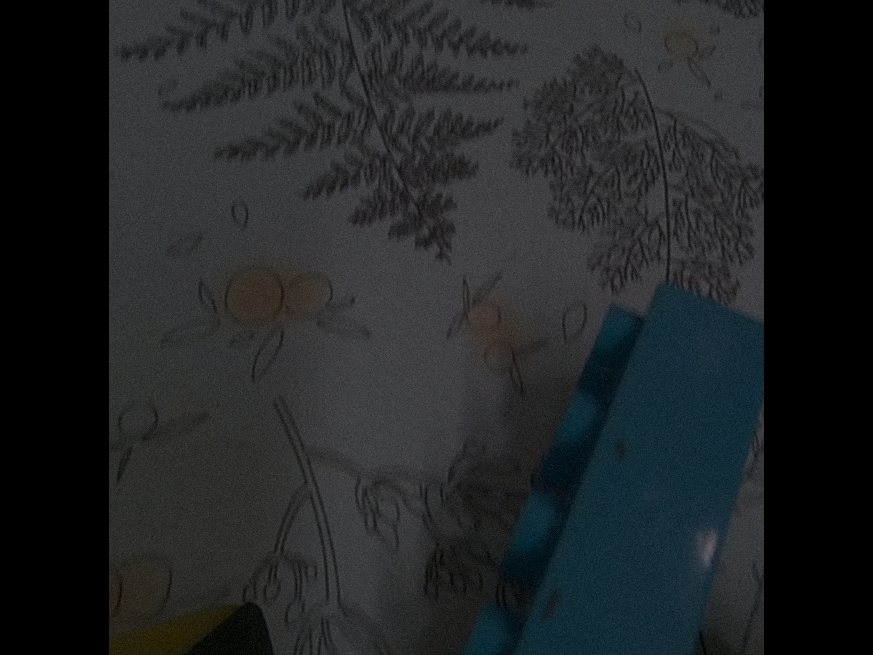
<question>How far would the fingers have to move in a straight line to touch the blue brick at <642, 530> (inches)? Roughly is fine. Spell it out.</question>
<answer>One inch.</answer>
